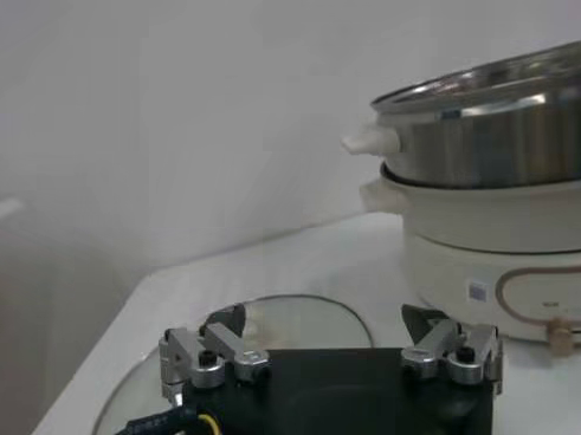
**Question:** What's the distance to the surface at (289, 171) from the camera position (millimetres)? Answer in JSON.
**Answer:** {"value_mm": 715}

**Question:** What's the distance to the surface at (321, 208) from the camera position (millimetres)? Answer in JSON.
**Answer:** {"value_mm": 737}

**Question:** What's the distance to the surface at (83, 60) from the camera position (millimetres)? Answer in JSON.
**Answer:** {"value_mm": 648}

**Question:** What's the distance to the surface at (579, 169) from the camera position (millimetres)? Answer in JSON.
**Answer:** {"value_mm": 249}

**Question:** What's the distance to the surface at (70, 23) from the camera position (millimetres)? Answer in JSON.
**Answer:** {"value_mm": 631}

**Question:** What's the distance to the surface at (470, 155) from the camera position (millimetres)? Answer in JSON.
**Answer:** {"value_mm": 283}

